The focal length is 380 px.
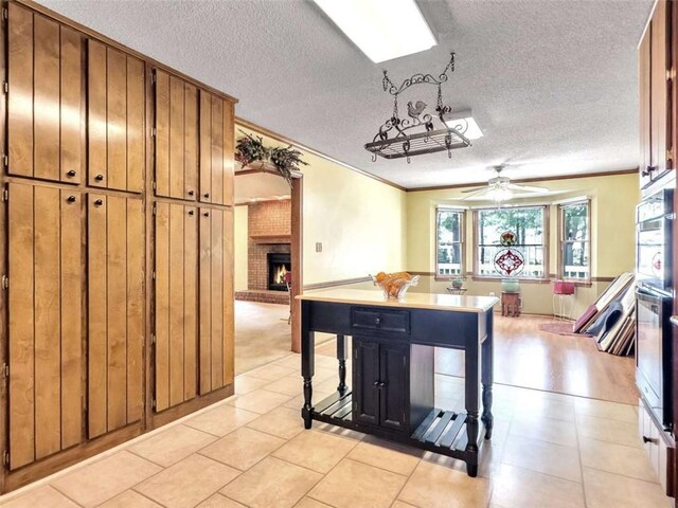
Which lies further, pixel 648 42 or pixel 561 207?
pixel 561 207

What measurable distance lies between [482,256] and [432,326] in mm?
6096

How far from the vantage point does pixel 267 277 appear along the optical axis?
9.57m

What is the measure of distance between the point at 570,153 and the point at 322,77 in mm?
3825

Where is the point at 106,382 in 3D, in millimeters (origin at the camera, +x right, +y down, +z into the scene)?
(-1416, 784, 2336)

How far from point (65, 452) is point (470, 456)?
224 cm

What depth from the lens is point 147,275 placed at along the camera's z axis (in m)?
2.58

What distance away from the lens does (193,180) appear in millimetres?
2887

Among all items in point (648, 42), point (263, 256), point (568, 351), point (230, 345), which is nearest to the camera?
point (648, 42)

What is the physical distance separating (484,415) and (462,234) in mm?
5858

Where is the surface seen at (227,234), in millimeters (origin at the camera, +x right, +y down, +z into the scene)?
(-929, -163, 3189)

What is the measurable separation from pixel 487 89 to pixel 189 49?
2.22 m

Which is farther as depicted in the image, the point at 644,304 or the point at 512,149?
the point at 512,149

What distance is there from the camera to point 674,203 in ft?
5.56

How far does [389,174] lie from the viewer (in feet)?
21.0

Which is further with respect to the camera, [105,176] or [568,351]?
[568,351]

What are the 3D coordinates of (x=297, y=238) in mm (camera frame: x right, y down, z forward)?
(-506, -186, 4641)

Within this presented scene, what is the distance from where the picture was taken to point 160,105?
2648mm

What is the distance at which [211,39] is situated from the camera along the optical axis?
2352 mm

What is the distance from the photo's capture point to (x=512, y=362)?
419 cm

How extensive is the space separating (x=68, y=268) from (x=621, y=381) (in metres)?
4.49

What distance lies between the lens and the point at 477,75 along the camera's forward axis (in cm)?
280

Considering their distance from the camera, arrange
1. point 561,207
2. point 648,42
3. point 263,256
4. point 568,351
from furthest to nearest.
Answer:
point 263,256, point 561,207, point 568,351, point 648,42
